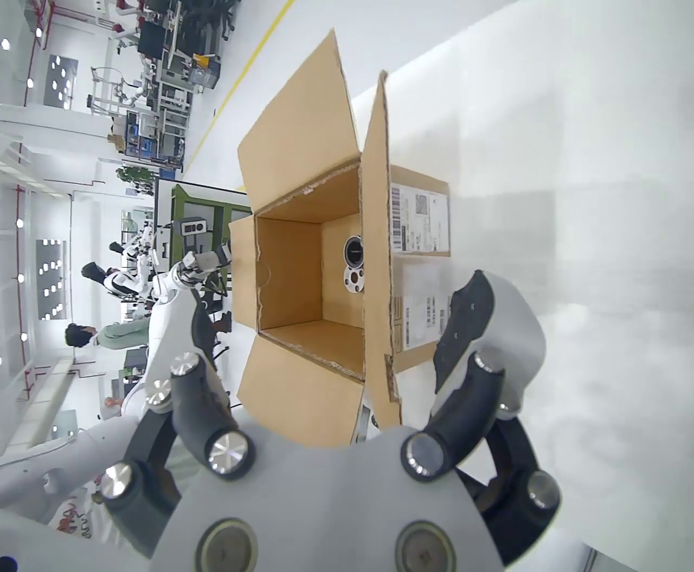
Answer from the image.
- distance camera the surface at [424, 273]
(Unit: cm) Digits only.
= 31.2
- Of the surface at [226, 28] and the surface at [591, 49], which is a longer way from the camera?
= surface at [226, 28]
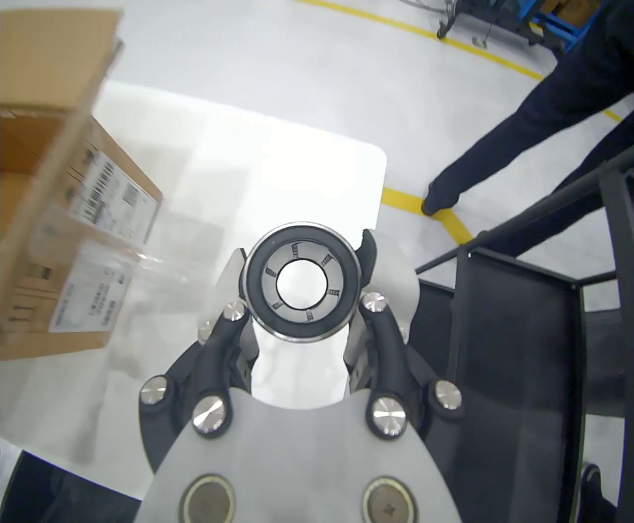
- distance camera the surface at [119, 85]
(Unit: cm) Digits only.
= 42.4
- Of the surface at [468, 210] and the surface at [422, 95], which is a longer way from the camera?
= surface at [422, 95]
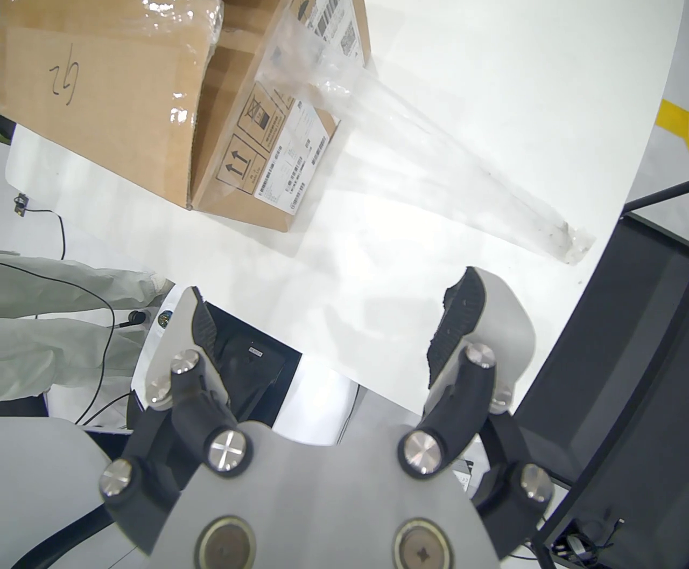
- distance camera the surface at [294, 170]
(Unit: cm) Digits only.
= 26.8
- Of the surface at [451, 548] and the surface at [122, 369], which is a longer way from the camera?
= surface at [122, 369]
